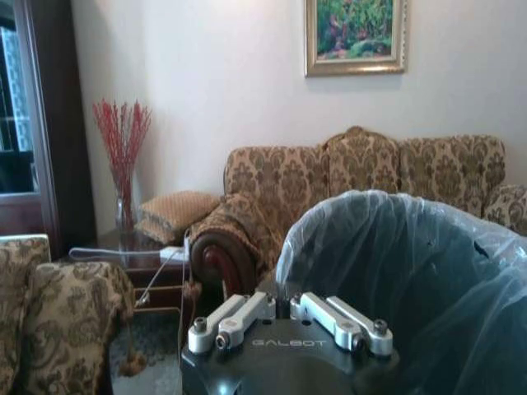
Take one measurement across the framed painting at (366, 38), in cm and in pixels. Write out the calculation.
True size ≈ 79.1 cm
Edges: (305, 38), (405, 38)
Size in the image = 405 - 305 = 100 px
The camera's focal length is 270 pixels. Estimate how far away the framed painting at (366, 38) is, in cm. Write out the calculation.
Distance from the camera = focal length * true size / size in the image = 270 * 79.1 / 100 = 213.6 cm
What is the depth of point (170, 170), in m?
2.220
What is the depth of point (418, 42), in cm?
213.3
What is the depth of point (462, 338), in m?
0.254
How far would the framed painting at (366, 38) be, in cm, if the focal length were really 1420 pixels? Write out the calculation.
Distance from the camera = focal length * true size / size in the image = 1420 * 79.1 / 100 = 1123.2 cm
